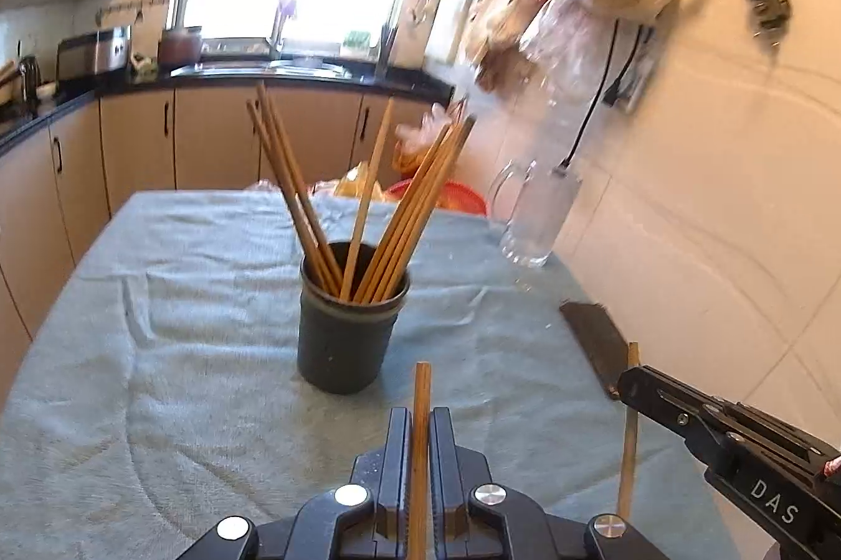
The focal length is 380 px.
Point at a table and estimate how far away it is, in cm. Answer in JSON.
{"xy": [174, 403], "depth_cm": 25.4}
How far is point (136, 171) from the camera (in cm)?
115.5
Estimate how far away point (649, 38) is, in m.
0.458
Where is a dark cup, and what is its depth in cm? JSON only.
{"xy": [349, 341], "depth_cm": 27.1}
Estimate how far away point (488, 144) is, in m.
1.057
